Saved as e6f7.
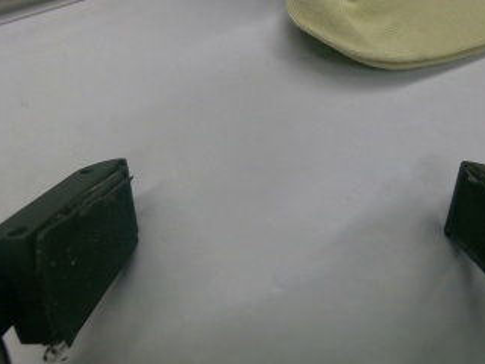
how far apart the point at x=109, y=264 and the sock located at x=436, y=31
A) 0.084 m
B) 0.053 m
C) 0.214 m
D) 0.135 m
D
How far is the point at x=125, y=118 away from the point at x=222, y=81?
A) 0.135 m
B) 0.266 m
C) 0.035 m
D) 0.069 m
C
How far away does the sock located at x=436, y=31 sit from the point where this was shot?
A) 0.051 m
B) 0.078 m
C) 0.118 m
C
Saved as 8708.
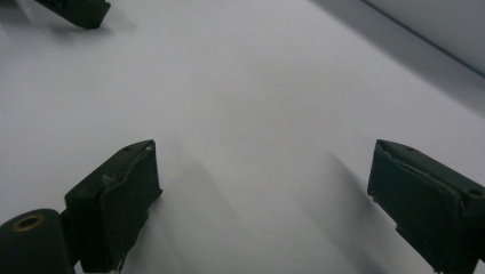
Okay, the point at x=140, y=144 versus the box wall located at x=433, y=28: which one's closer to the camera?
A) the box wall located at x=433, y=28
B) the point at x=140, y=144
B
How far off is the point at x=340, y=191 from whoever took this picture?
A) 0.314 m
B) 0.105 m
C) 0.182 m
B
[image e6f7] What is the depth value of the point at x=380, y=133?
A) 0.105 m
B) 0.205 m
A
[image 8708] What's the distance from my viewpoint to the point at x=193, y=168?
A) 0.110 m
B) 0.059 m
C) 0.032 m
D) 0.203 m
A
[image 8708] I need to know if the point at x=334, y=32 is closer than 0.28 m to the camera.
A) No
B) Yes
B
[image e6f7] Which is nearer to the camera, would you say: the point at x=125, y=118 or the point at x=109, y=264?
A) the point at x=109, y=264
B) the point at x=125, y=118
A
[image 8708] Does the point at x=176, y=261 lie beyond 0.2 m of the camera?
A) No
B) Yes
A
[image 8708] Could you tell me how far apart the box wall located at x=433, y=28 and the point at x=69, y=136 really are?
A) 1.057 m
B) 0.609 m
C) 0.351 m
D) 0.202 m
D
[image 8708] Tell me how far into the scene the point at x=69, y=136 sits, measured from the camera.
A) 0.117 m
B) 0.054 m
A
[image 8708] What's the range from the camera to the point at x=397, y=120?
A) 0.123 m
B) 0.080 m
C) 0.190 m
A
